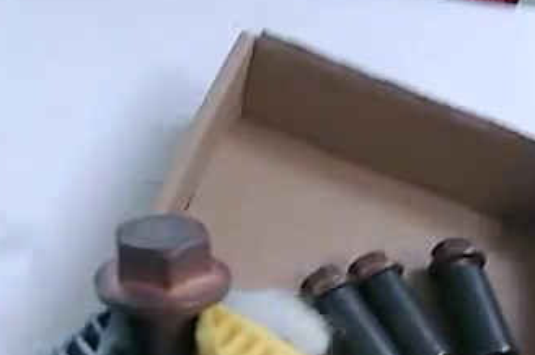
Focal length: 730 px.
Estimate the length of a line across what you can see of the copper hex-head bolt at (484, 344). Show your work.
Actual size ≈ 1.7 cm
Edges: (461, 352), (511, 335)
Size in pixels = √((511 − 461)² + (352 − 335)²) = 53 px
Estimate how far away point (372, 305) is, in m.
0.249
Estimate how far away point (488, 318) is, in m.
0.251
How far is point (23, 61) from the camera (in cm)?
32.0
